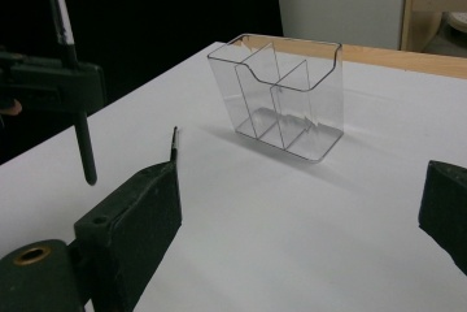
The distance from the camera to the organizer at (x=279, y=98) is 26 cm.
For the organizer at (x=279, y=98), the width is 13 cm.
